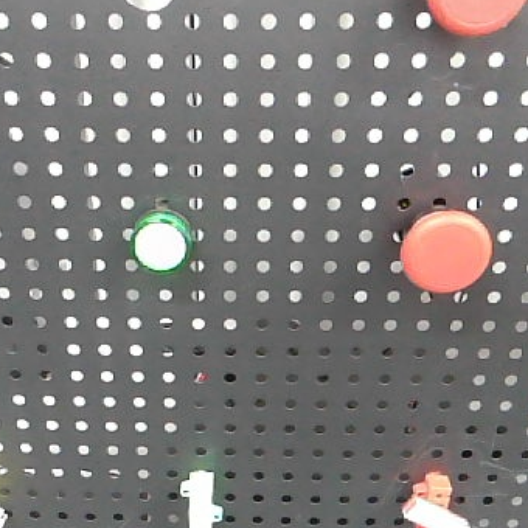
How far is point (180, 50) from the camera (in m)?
0.321
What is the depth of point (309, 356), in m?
0.384
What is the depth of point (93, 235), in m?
0.358
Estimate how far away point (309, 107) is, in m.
0.329
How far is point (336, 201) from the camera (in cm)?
34.6
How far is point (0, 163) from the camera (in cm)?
34.4
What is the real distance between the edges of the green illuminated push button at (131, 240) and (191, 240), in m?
0.028
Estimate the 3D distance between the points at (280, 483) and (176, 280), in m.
0.132
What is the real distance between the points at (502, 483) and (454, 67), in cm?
22.8
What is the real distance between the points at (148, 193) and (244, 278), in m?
0.062
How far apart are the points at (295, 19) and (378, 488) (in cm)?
24.9
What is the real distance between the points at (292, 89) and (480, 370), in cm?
17.2
